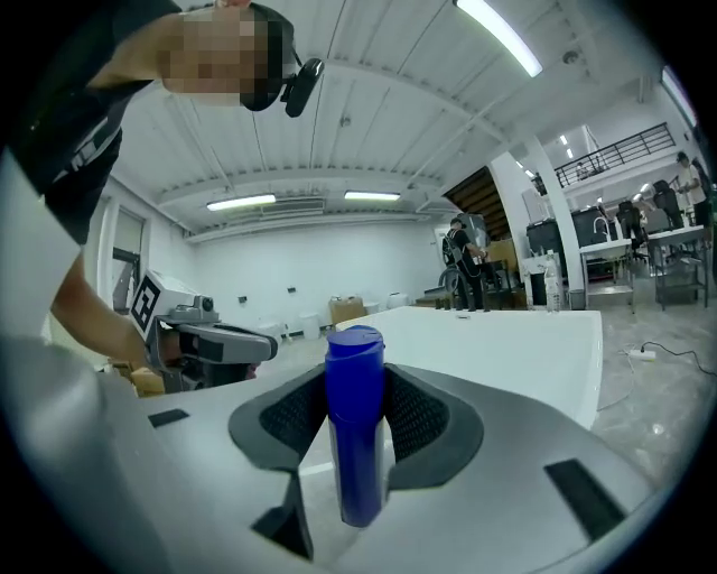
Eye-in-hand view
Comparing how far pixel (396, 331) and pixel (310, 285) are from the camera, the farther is pixel (310, 285).
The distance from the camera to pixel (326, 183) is 2.91 metres.
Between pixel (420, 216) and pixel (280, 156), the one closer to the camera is pixel (280, 156).
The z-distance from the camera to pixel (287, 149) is 1.89 metres.
